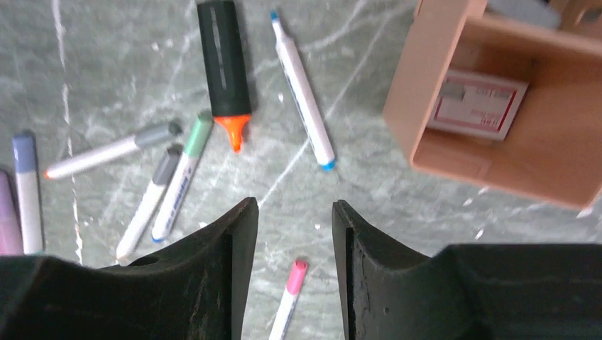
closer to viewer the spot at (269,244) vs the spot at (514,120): the spot at (514,120)
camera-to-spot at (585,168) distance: 13.5 centimetres
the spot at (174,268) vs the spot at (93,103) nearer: the spot at (174,268)
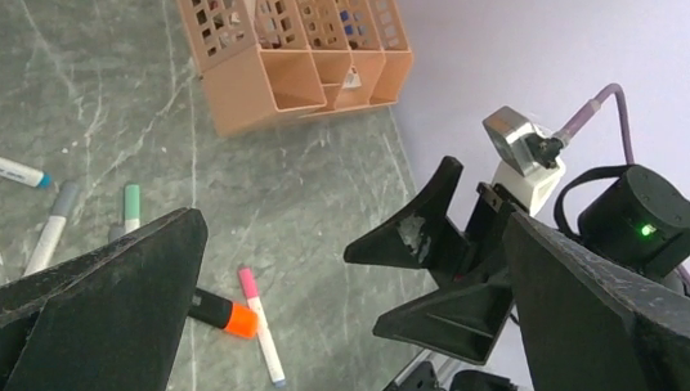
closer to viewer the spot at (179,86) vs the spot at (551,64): the spot at (179,86)
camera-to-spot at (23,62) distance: 44.5 centimetres
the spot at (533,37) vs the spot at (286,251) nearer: the spot at (286,251)
